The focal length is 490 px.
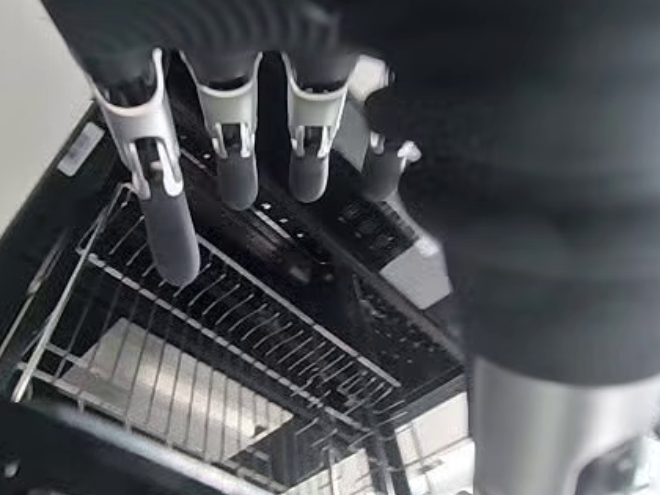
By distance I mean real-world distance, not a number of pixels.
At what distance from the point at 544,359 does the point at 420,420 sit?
0.70 meters

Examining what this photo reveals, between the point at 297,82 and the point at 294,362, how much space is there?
0.53 meters

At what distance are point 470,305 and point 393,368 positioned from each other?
0.61 meters

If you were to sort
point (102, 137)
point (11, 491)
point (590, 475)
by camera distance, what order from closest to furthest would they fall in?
point (590, 475) → point (11, 491) → point (102, 137)

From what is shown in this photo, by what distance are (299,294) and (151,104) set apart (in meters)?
0.48

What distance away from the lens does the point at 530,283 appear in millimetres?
68

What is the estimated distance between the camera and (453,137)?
63 mm

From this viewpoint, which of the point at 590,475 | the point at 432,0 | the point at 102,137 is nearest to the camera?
the point at 432,0

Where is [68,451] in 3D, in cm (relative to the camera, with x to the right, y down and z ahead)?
(-11.6, 9.0, 20.4)

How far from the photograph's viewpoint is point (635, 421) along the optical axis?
80 mm

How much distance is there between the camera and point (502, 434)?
0.09 m

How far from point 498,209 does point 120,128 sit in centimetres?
9.0

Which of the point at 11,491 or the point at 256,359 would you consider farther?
the point at 256,359

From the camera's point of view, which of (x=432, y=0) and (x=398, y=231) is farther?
(x=398, y=231)

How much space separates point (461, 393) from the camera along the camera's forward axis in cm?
68.3

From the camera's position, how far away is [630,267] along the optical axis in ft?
0.20

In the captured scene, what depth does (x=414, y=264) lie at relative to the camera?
0.55 m

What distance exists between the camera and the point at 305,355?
0.63 m

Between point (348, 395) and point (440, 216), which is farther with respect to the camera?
point (348, 395)

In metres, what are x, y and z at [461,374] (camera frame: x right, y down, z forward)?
(0.181, 0.177, 0.669)

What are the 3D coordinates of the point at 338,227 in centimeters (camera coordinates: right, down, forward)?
(0.9, -2.0, 52.5)

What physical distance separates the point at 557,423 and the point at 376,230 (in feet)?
1.47

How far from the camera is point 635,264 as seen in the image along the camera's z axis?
0.204 ft
